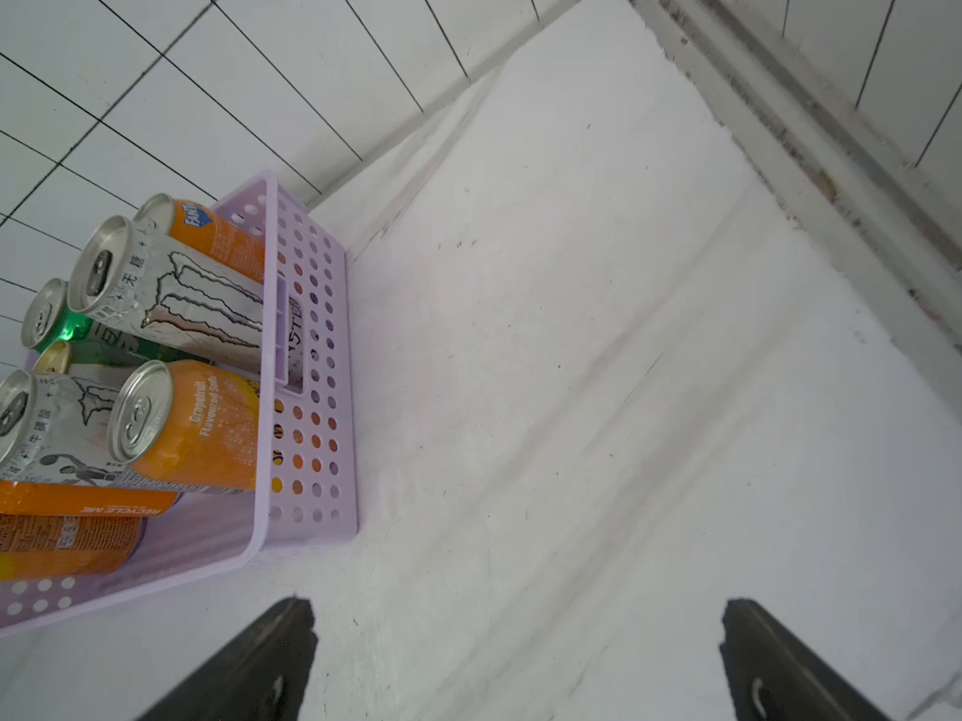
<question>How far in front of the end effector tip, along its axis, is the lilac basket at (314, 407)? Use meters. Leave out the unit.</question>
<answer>0.18</answer>
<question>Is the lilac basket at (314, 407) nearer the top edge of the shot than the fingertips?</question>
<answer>yes</answer>
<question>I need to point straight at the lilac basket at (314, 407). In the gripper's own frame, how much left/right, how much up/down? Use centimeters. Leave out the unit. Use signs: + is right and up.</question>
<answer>[-14, -5]</answer>
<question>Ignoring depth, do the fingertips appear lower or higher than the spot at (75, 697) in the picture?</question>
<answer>higher</answer>
